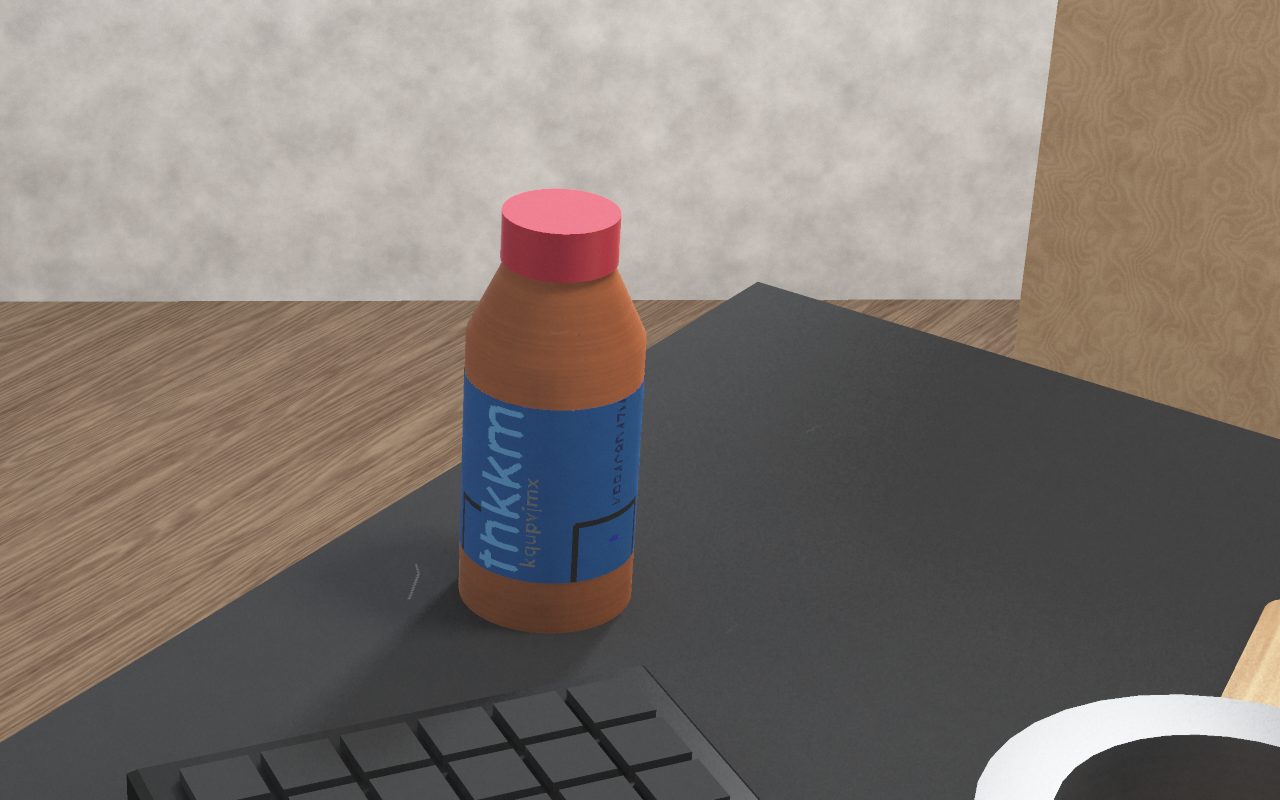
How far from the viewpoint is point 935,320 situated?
3.072 m

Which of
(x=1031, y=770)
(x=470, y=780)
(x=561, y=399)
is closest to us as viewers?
(x=1031, y=770)

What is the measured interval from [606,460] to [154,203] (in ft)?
7.669

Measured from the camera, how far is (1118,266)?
44.50 inches

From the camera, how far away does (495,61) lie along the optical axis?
115.38 inches

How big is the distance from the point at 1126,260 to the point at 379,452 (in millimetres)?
1651

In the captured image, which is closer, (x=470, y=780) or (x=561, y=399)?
(x=470, y=780)

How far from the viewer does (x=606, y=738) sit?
2.056 ft

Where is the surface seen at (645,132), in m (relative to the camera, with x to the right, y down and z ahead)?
(0.006, -0.295, 2.989)

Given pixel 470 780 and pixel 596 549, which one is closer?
pixel 470 780

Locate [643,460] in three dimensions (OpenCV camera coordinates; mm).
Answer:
(1, 18, 795)

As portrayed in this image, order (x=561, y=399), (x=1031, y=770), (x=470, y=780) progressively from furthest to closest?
(x=561, y=399) → (x=470, y=780) → (x=1031, y=770)

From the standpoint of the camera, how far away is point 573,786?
0.612 m

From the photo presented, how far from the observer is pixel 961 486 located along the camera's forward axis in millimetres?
791

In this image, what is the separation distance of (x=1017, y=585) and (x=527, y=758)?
17.8 centimetres

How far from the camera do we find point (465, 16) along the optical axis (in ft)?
9.528

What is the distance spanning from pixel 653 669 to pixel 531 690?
0.052 m

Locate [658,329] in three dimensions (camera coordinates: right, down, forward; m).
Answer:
(0.021, -0.078, 3.010)

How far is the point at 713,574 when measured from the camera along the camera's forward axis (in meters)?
0.736

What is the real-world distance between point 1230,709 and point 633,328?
0.593ft

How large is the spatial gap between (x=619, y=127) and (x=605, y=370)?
7.632ft

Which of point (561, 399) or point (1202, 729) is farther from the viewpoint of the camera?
point (561, 399)

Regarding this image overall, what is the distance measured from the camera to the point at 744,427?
2.683ft
